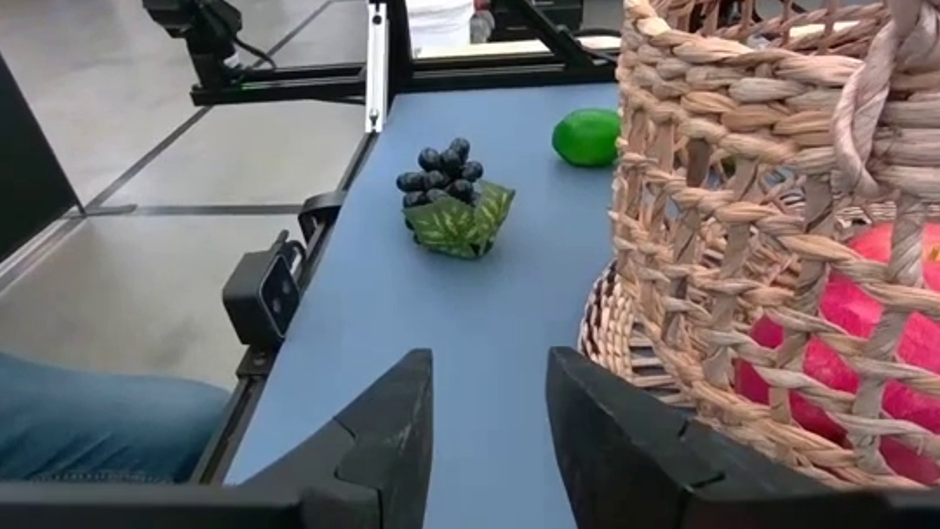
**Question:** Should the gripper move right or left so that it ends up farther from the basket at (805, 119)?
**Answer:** Left

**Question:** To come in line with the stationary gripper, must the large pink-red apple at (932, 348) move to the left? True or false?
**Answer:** True

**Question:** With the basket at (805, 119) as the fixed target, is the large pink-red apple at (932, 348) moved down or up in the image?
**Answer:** Up

